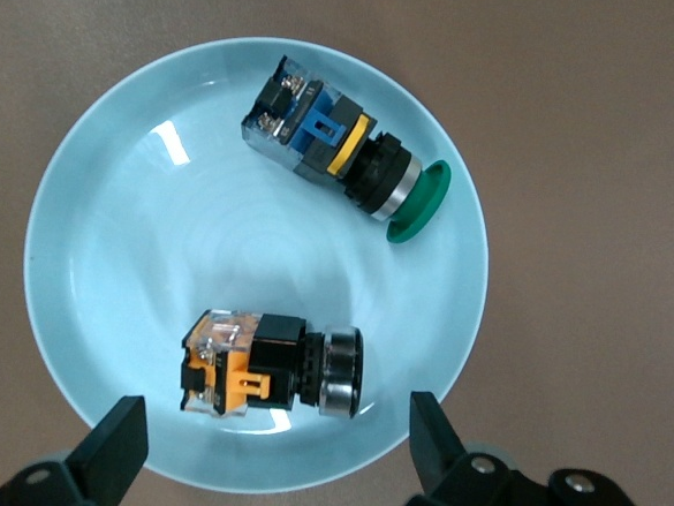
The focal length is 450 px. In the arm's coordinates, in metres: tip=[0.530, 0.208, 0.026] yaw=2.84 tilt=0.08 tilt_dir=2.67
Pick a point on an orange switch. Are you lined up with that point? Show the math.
Orange switch: pixel (271, 367)
Going straight down, the gripper lands at: (280, 403)
Error right in the image ≈ -0.003 m
Error up in the image ≈ 0.014 m
Image right, in the arm's axes = (cos(yaw), sin(yaw)) = (cos(2.84), sin(2.84)) = (-0.955, 0.297)
Image up, in the arm's axes = (-sin(yaw), cos(yaw)) = (-0.297, -0.955)
Move = error right × image right + error up × image up = -0.003 × (-0.955, 0.297) + 0.014 × (-0.297, -0.955) = (-0.001, -0.014) m
New position = tip + move = (0.530, 0.208) + (-0.001, -0.014) = (0.529, 0.194) m
Distance to move = √((-0.001)² + (-0.014)²) = 0.014 m
Lined up (within 0.02 m)? 0.014 < 0.02, so yes
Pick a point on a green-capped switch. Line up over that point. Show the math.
Green-capped switch: pixel (342, 152)
Going straight down, the gripper lands at: (280, 403)
Error right in the image ≈ 0.025 m
Error up in the image ≈ 0.091 m
Image right, in the arm's axes = (cos(yaw), sin(yaw)) = (cos(2.84), sin(2.84)) = (-0.955, 0.297)
Image up, in the arm's axes = (-sin(yaw), cos(yaw)) = (-0.297, -0.955)
Move = error right × image right + error up × image up = 0.025 × (-0.955, 0.297) + 0.091 × (-0.297, -0.955) = (-0.051, -0.079) m
New position = tip + move = (0.530, 0.208) + (-0.051, -0.079) = (0.479, 0.129) m
Distance to move = √((-0.051)² + (-0.079)²) = 0.094 m
Lined up before moving (within 0.02 m)? 0.094 ≥ 0.02, so no
